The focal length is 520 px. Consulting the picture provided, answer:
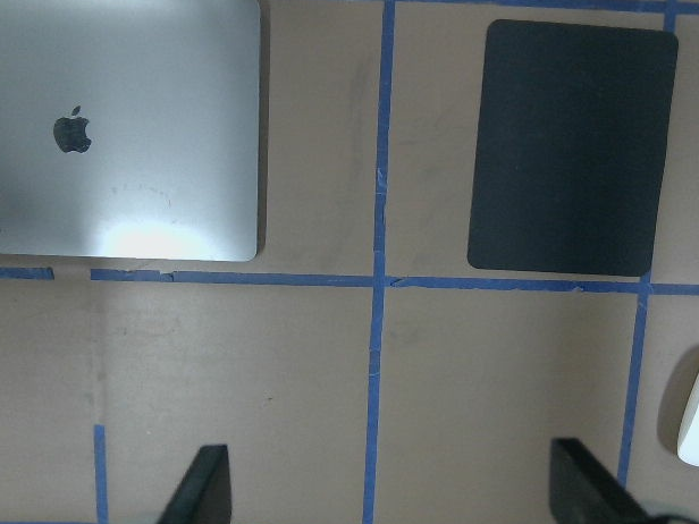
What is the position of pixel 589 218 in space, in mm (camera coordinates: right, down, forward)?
(211, -38, 459)

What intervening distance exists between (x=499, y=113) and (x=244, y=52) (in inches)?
8.64

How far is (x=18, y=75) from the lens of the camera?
0.426 m

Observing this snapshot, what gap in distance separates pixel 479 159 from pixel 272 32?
0.203 metres

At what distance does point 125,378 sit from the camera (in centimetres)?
47.0

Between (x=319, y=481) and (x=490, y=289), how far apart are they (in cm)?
23.7

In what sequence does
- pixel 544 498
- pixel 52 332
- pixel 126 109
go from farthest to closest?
pixel 544 498, pixel 52 332, pixel 126 109

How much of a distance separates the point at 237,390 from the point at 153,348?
83 mm

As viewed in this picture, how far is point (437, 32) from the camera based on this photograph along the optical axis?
436 mm

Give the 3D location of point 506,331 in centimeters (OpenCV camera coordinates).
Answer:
(14.2, 6.3, 47.3)

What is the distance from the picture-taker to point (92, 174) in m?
0.439

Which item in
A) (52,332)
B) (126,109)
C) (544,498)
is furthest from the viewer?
(544,498)

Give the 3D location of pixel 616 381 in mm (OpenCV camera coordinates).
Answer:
(247, 111, 483)

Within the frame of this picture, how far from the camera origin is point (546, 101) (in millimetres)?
444

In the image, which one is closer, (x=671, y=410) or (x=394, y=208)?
(x=394, y=208)

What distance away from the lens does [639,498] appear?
500 millimetres

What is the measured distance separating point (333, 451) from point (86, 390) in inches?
9.00

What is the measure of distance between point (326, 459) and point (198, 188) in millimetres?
270

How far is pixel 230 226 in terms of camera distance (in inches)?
17.65

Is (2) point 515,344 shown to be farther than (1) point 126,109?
Yes

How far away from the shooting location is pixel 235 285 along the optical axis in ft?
1.512

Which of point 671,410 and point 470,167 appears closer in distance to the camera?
point 470,167

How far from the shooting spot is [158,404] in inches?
18.66
